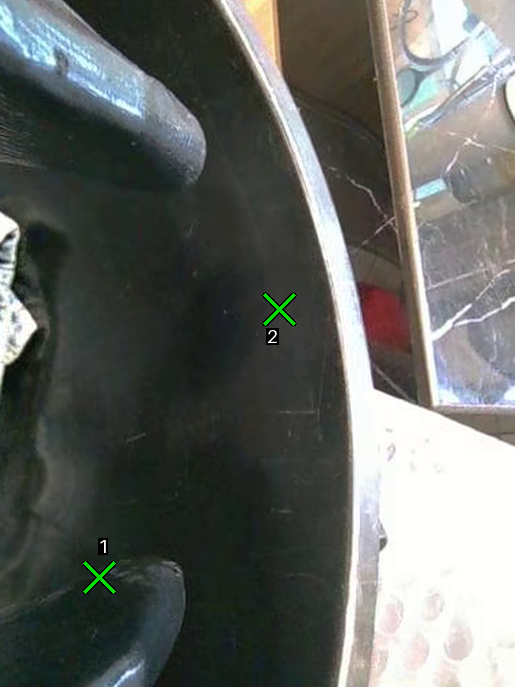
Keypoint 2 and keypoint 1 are 3.2 in apart.
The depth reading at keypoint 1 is 3.9 in.
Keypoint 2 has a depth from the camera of 5.9 in.
